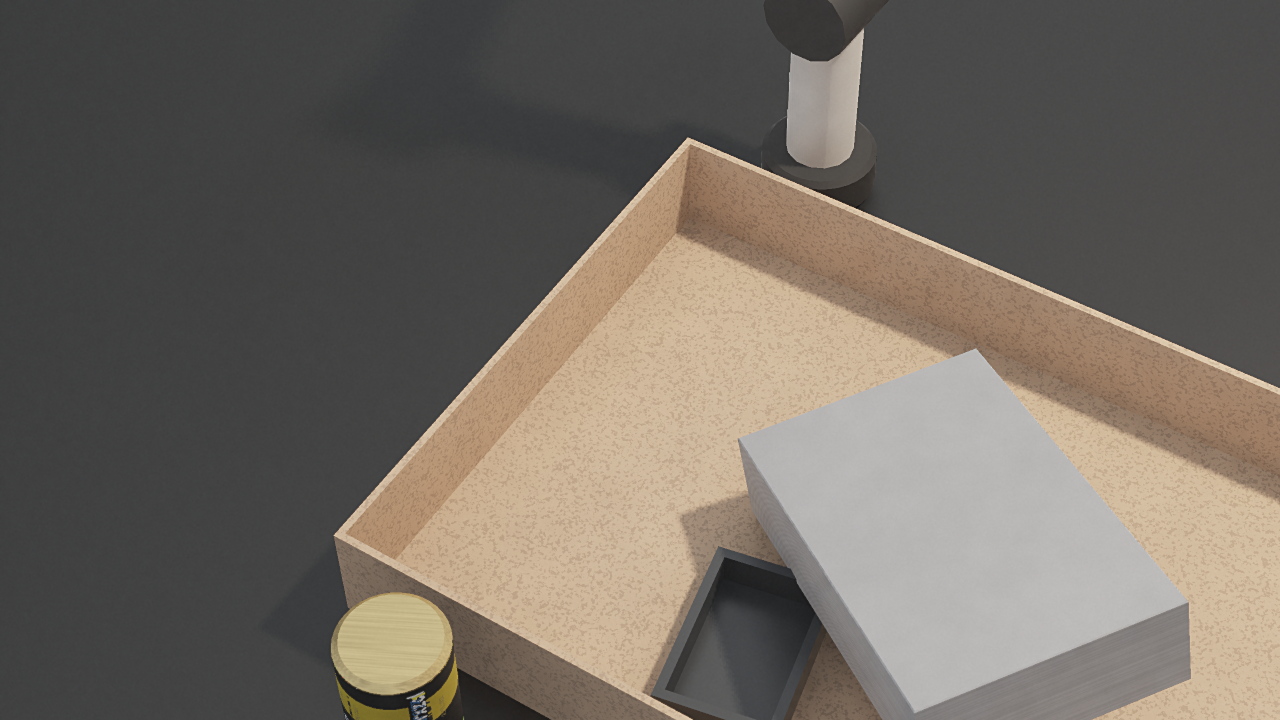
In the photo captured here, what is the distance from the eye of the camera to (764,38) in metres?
1.680

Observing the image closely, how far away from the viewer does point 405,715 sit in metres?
1.175

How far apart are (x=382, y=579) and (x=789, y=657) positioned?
248 mm

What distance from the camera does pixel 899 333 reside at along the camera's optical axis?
4.840 feet

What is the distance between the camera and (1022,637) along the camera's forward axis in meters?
1.165

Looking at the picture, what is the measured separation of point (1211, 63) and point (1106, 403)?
0.362m

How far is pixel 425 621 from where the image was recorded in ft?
3.883

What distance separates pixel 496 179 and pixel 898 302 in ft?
1.022

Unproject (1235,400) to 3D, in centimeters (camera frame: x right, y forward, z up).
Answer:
(37.5, 136.7, -2.6)

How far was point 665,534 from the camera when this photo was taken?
1.367 m

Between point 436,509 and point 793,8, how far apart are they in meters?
0.402

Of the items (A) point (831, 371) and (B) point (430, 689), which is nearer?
(B) point (430, 689)

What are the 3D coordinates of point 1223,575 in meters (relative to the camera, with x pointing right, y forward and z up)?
(0.361, 1.342, -0.133)

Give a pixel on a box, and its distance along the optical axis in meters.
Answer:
(964,554), 1.220 meters

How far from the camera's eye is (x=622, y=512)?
1.379 metres

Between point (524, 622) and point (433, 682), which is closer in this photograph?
point (433, 682)

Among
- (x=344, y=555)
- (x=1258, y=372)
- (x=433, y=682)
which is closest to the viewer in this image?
(x=433, y=682)

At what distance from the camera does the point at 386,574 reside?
1.276 m
